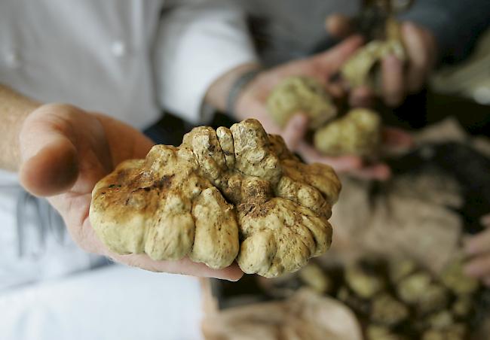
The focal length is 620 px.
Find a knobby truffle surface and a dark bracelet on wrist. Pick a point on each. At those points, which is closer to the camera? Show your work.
Knobby truffle surface: pixel (218, 203), depth: about 31.5 cm
Dark bracelet on wrist: pixel (239, 89), depth: about 53.7 cm
Depths: 31.5 < 53.7
Closer to the camera: knobby truffle surface
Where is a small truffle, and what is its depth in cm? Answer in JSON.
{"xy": [301, 101], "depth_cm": 47.7}
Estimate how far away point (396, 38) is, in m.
0.555
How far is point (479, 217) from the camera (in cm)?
52.7
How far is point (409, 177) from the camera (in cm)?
55.6
